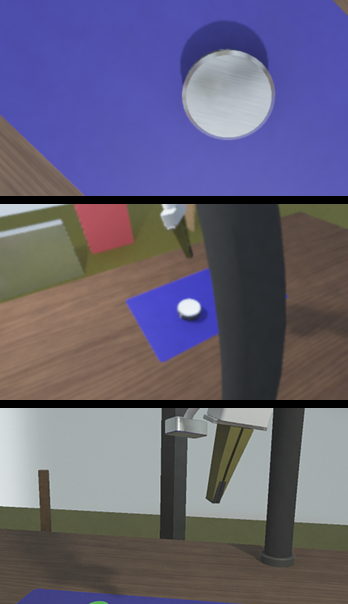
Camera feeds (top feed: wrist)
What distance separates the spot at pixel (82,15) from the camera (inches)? approx. 12.7 inches
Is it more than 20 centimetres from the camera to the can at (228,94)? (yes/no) yes
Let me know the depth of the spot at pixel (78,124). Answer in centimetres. approx. 34.8 centimetres
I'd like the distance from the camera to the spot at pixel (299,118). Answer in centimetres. approx. 32.6 centimetres
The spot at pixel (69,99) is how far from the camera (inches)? approx. 13.5 inches
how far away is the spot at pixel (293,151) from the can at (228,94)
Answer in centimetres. approx. 10.2 centimetres
